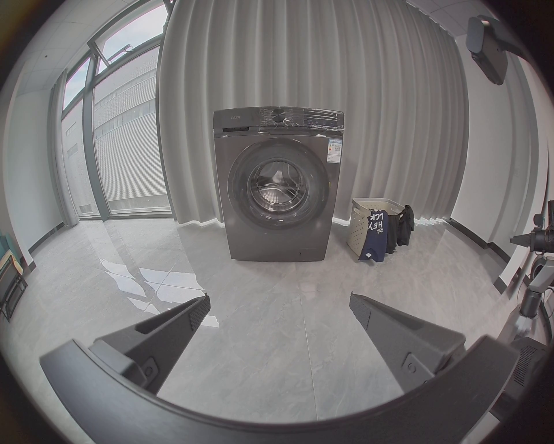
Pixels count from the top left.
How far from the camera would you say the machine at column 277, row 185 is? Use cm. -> 72.1
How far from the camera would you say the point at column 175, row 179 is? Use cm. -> 116.6
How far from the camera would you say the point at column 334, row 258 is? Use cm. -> 96.5
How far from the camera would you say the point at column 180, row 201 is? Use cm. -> 126.9
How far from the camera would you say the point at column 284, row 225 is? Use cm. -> 80.7
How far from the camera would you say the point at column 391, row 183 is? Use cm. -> 125.2
